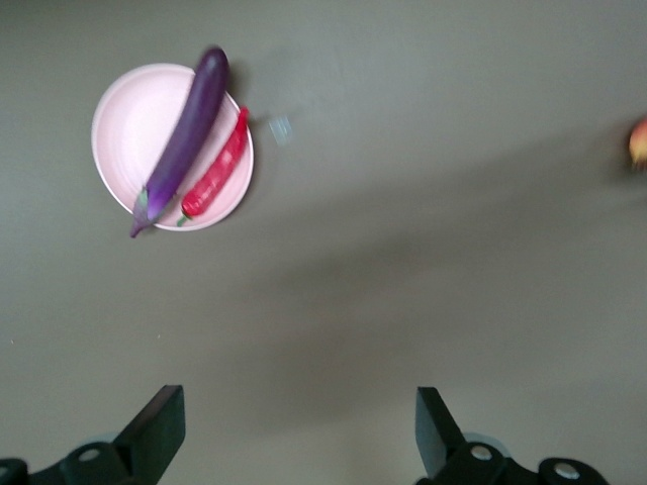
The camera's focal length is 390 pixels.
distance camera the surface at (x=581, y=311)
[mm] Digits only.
550
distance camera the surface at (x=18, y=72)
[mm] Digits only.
480
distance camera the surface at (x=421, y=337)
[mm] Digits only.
565
